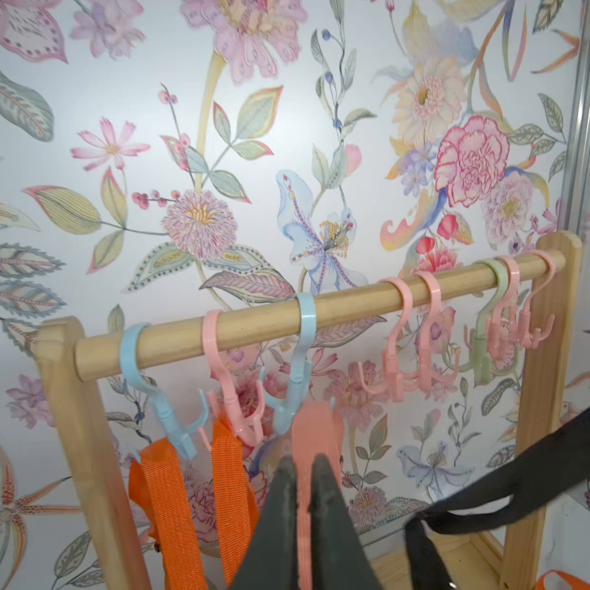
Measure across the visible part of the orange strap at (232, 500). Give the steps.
Real size ≈ 3.0 cm
Opposite edges: (215, 502), (254, 499)
Size in pixels = √((254 - 215)² + (502 - 499)²) = 39 px
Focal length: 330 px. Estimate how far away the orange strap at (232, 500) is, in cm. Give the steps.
Depth = focal length × real size / size in pixels = 330 × 3.0 / 39 = 25.4 cm
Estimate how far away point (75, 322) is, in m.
0.231
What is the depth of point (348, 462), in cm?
67.3
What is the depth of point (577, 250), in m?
0.385
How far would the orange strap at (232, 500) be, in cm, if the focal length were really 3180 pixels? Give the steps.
Depth = focal length × real size / size in pixels = 3180 × 3.0 / 39 = 244.6 cm
